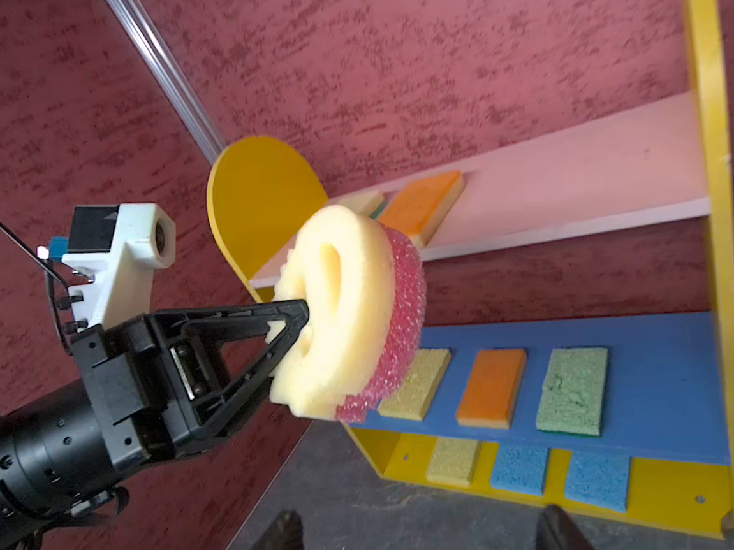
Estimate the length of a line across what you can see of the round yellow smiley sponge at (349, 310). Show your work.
Physical size: about 9.5 cm
Endpoints: (333, 421), (363, 214)
Apparent size = sqrt((363 - 333)^2 + (421 - 214)^2) = 209 px
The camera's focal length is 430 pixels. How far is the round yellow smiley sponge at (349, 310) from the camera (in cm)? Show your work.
Distance = focal length * physical size / apparent size = 430 * 9.5 / 209 = 19.5 cm
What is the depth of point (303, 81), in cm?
66.2
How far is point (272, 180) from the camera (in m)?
0.593
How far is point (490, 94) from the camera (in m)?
0.545
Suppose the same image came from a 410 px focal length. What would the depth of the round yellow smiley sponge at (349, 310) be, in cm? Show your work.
Distance = focal length * physical size / apparent size = 410 * 9.5 / 209 = 18.6 cm
